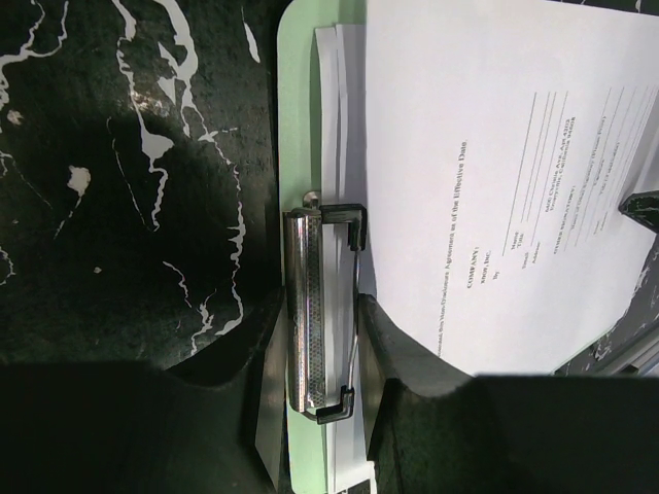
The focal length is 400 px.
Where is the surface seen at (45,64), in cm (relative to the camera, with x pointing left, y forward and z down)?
(6.5, 9.0, -4.2)

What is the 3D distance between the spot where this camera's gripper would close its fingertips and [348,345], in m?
0.029

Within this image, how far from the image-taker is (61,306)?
0.111 metres

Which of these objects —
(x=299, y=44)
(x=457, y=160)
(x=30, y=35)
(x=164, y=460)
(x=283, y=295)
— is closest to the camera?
(x=164, y=460)

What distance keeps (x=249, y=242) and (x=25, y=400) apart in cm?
10.5

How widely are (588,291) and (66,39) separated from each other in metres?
0.326

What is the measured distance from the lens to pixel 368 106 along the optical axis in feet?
0.445

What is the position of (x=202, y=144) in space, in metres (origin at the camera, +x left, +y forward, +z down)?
(0.037, 0.115, -0.031)

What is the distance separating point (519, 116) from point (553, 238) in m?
0.089

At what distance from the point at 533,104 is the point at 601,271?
16.8 cm

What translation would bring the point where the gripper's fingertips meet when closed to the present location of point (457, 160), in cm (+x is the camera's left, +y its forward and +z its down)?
(-5.6, 2.1, -5.8)

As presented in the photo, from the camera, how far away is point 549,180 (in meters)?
0.214

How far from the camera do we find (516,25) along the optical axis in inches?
6.24

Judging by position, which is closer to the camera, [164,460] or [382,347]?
[164,460]

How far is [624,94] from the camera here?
0.218 meters

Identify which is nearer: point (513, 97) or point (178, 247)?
point (178, 247)

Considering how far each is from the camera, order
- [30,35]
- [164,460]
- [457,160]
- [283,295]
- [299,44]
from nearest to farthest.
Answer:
1. [164,460]
2. [30,35]
3. [299,44]
4. [283,295]
5. [457,160]

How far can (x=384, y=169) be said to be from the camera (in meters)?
0.149

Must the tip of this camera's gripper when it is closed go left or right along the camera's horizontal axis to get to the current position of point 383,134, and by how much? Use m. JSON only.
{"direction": "right", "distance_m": 0.021}

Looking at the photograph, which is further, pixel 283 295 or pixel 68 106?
pixel 283 295

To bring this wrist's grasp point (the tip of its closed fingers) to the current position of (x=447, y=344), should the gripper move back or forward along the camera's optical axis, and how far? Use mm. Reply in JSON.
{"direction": "forward", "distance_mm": 64}

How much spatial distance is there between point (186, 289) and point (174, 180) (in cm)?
3.6

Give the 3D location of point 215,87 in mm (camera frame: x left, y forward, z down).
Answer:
(32, 112, -46)

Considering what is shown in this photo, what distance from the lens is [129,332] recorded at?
4.91 inches

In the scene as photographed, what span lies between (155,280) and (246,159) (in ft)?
0.153

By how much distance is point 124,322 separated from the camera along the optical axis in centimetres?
12.2

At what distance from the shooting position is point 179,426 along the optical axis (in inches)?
1.65
